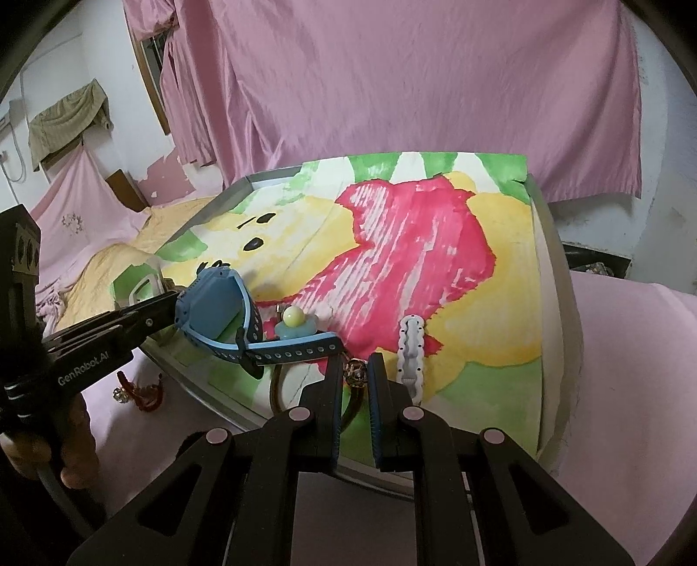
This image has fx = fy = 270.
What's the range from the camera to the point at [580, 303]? about 126mm
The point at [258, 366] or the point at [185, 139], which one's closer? the point at [258, 366]
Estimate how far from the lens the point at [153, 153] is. about 1352mm
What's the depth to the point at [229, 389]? about 143mm
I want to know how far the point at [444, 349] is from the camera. about 130mm
